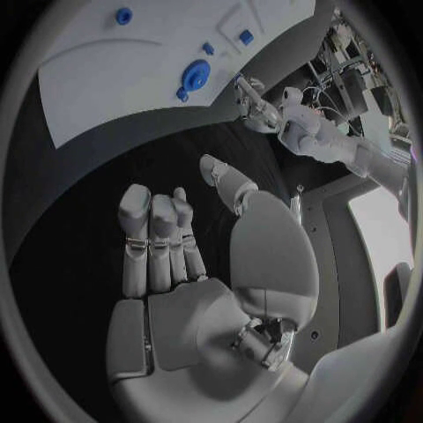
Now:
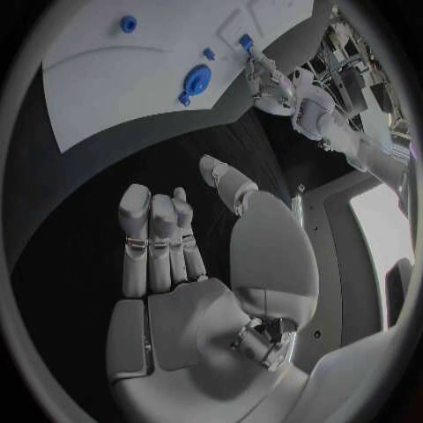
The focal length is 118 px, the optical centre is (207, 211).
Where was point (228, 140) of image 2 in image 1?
[228, 139]
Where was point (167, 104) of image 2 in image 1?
[165, 99]
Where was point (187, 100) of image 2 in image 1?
[185, 95]
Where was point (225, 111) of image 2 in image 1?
[224, 109]
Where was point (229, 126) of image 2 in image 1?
[228, 125]
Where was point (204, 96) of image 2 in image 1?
[202, 92]
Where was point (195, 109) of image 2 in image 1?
[193, 106]
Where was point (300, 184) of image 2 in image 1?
[299, 185]
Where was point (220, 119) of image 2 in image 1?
[220, 117]
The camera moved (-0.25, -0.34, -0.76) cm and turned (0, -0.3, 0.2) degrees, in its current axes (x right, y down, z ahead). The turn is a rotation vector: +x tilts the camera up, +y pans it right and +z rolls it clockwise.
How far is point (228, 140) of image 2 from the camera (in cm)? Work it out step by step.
Same point in image 1: (228, 139)
Lens distortion: too large to triangulate
Depth by eye ~ 116.3 cm
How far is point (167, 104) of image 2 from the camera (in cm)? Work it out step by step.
Same point in image 1: (165, 99)
Lens distortion: too large to triangulate
Depth by eye ~ 19.7 cm
